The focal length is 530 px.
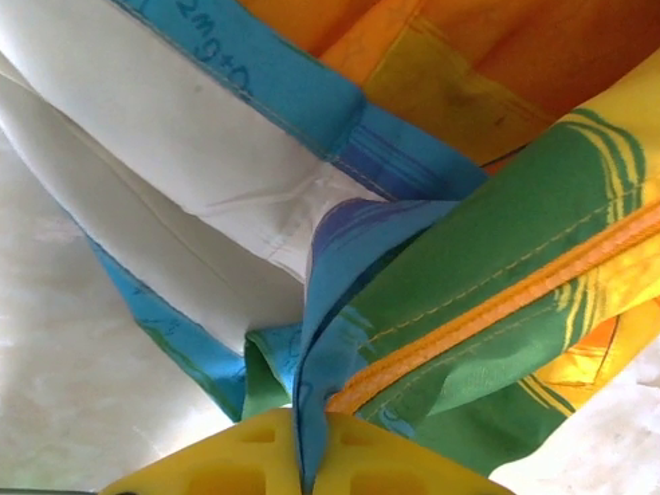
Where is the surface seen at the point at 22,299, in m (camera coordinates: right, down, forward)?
(-0.105, 0.018, 0.175)

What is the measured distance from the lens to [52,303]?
0.178 metres

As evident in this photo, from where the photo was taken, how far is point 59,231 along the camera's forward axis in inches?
6.62

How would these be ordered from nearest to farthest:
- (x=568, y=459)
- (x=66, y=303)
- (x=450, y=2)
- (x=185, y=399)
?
(x=450, y=2) < (x=66, y=303) < (x=185, y=399) < (x=568, y=459)

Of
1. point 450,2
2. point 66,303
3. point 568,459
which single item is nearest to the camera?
point 450,2

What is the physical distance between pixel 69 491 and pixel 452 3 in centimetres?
23.4

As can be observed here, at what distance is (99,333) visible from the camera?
18.7cm

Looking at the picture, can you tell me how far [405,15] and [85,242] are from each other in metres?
0.124

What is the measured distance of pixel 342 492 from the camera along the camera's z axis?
0.066 meters

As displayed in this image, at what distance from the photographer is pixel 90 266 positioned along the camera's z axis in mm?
176

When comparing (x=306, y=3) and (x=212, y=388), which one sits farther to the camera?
(x=212, y=388)

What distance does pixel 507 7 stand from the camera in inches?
6.29

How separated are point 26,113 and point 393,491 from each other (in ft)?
0.464

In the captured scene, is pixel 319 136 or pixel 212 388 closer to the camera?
pixel 319 136

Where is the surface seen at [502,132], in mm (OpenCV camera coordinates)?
(55, -37, 172)

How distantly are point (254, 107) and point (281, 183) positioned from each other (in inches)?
0.93

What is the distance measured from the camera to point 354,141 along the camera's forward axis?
0.524ft

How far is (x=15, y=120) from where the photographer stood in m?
0.148

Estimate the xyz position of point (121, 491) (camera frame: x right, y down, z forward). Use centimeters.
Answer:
(-2.6, 3.1, 6.4)

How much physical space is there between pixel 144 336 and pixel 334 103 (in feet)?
0.357

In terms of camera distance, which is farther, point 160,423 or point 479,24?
point 160,423

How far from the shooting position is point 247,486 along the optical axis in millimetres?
73

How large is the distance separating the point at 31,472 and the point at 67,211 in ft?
0.387
